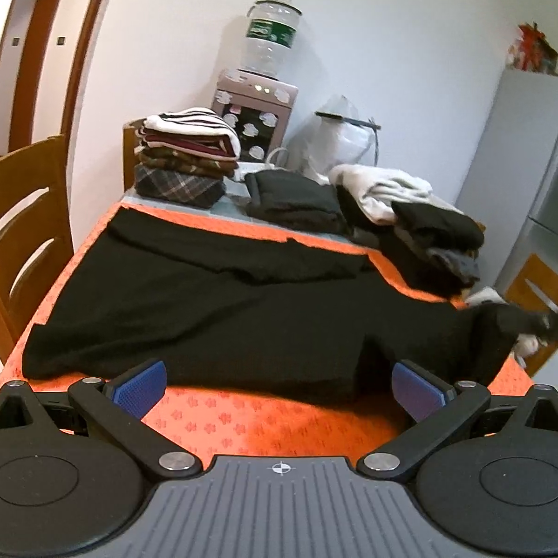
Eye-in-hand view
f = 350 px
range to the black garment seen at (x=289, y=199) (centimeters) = 79
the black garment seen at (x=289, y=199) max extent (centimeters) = 24
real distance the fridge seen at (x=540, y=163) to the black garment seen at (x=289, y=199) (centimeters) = 123
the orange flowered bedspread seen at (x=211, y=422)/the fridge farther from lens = fridge
